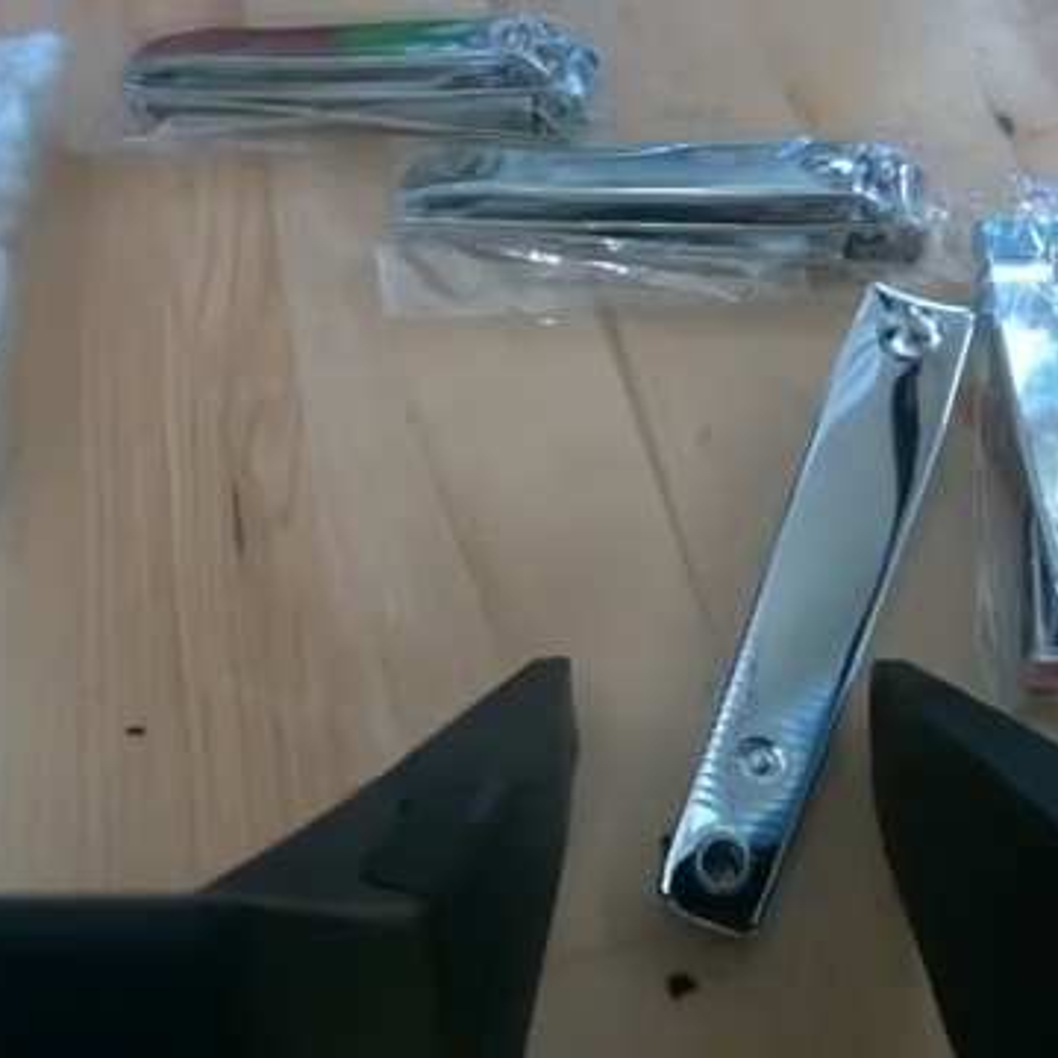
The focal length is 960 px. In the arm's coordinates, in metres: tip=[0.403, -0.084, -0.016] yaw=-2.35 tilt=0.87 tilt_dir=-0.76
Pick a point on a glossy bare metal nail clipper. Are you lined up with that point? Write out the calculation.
Glossy bare metal nail clipper: at (818, 630)
Spot straight below the gripper: (734, 704)
Gap right in the image ~ 0.009 m
Gap up in the image ~ 0.006 m
Image right, in the arm's axes = (cos(yaw), sin(yaw)) = (cos(-2.35), sin(-2.35)) = (-0.703, -0.711)
Image up, in the arm's axes = (-sin(yaw), cos(yaw)) = (0.711, -0.703)
Move = gap right * image right + gap up * image up = 0.009 * (-0.703, -0.711) + 0.006 * (0.711, -0.703) = (-0.002, -0.011) m
New position = tip + move = (0.403, -0.084) + (-0.002, -0.011) = (0.401, -0.095) m
Length of the move = sqrt((-0.002)**2 + (-0.011)**2) = 0.011 m
Lined up (within 0.02 m)? 0.011 < 0.02, so yes
